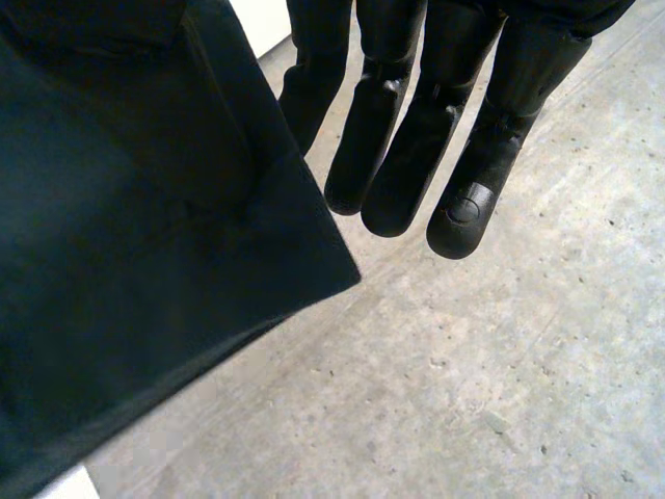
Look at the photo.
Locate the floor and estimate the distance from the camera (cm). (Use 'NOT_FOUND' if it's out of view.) x=499, y=364, 65 centimetres
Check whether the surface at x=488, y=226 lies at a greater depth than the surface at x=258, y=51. Nope.
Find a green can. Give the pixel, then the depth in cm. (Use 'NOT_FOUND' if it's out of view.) NOT_FOUND
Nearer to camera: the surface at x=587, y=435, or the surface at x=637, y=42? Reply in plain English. From the camera's viewpoint, the closer of the surface at x=587, y=435 and the surface at x=637, y=42 is the surface at x=587, y=435.
